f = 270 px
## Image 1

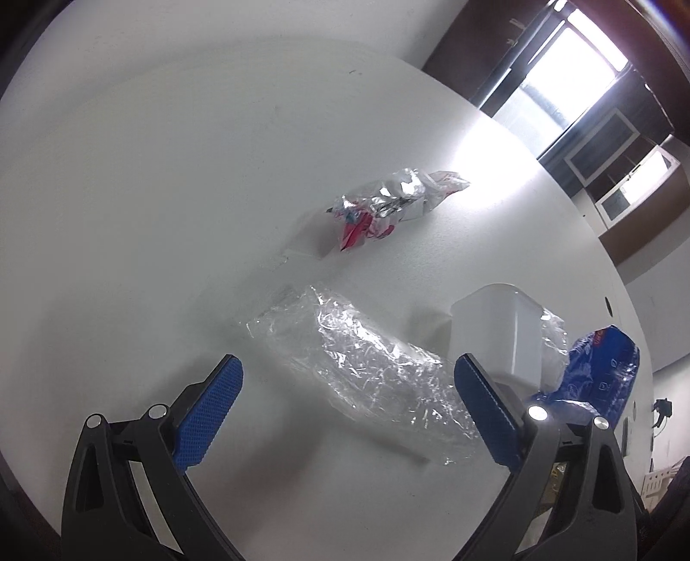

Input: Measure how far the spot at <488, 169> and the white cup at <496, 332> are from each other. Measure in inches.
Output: About 14.6 inches.
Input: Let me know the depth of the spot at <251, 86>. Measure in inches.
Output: About 9.7 inches.
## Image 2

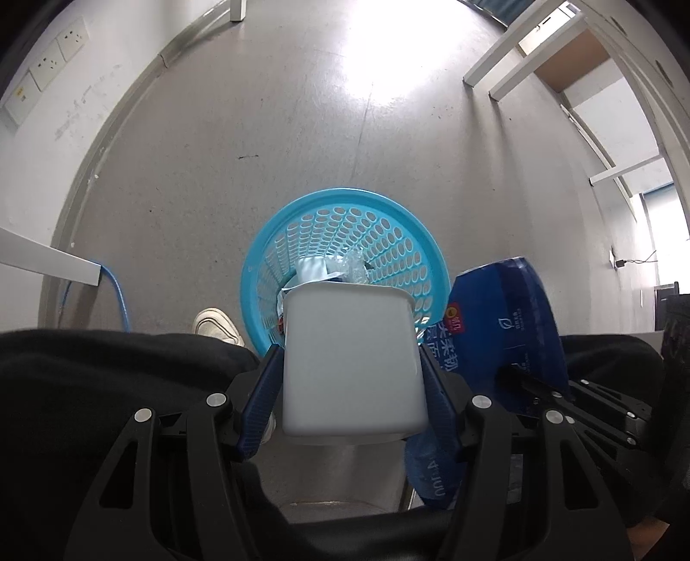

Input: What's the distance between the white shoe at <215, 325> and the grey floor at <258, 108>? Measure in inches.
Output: About 21.6 inches.
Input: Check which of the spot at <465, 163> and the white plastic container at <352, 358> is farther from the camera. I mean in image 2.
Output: The spot at <465, 163>.
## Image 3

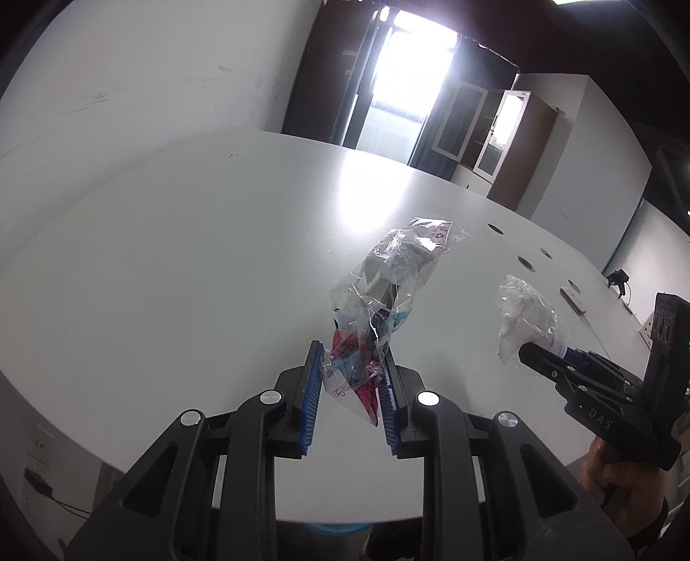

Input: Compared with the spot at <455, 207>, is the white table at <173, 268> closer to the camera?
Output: Yes.
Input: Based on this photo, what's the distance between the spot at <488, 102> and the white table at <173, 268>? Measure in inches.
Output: About 132.7 inches.
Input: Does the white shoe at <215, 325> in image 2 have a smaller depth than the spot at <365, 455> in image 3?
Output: No.
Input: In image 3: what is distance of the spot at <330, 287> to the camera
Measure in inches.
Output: About 11.8 inches.
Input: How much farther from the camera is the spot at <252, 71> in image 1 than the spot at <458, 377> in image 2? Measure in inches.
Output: 7.1 inches.
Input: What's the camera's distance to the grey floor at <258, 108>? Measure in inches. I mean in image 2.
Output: About 21.6 inches.
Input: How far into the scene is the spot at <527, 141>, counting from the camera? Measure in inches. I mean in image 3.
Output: About 70.8 inches.
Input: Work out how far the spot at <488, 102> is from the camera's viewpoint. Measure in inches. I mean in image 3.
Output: About 85.7 inches.
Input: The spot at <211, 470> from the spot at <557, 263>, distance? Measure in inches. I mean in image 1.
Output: About 19.6 inches.
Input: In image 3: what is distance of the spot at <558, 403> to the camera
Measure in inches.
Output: About 9.7 inches.
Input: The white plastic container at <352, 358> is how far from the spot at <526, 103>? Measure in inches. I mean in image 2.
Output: About 65.9 inches.
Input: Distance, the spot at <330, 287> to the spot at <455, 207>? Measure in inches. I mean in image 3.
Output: About 25.6 inches.
